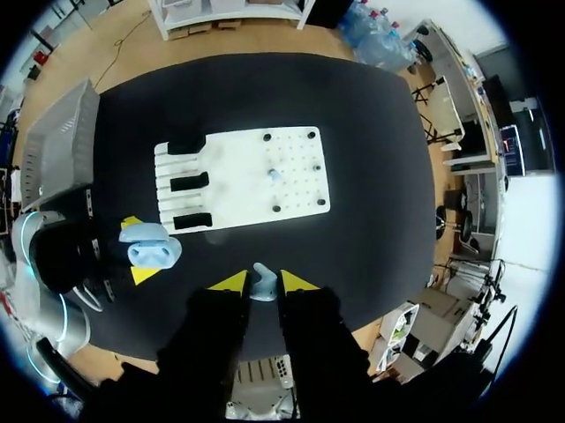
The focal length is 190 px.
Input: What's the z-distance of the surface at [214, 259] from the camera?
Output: 30.2 cm.
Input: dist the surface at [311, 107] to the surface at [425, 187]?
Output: 37.9 cm.
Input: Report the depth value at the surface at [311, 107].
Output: 31.9 cm.
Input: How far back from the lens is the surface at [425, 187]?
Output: 38.3 cm.
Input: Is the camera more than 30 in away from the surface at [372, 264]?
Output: Nope.
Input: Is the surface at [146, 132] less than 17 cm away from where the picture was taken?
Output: Nope.
